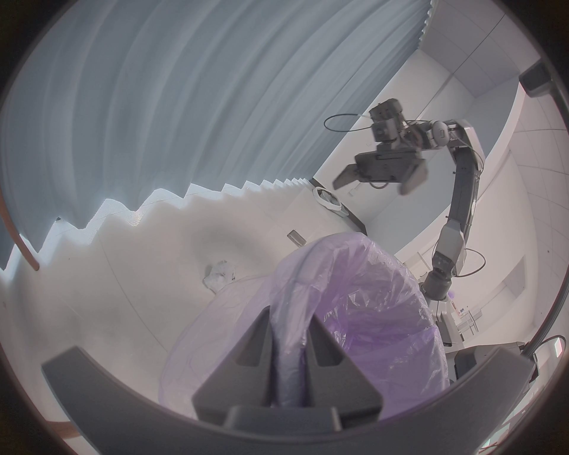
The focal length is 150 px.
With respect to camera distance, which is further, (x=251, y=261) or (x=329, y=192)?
(x=329, y=192)

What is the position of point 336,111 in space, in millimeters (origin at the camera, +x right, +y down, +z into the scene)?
(416, -929, 1004)

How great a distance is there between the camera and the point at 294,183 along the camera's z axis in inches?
65.02

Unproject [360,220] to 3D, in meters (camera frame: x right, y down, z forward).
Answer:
(1.058, -0.103, 1.990)

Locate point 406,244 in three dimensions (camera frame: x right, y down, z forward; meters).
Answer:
(0.965, 0.133, 1.016)

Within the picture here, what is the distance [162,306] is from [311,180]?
2052 mm

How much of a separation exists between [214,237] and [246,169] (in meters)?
0.45

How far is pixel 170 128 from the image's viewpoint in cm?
35.4

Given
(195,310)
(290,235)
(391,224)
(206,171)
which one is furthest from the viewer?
(391,224)

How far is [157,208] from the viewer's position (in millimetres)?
503

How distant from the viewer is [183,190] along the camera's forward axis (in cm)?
56.7

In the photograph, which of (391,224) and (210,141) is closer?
(210,141)

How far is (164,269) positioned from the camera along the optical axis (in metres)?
0.39

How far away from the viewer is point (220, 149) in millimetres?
581

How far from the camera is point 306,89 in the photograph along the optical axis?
598 mm

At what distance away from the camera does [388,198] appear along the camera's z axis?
1760 mm

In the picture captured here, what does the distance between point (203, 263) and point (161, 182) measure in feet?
1.18

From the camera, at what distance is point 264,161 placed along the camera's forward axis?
91.3cm

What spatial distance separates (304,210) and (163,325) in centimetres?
118.9

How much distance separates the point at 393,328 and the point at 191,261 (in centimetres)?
55.3

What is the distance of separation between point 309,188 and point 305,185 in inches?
2.58

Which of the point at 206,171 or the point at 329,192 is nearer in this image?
the point at 206,171

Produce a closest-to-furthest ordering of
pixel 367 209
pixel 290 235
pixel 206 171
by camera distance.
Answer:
pixel 206 171
pixel 290 235
pixel 367 209
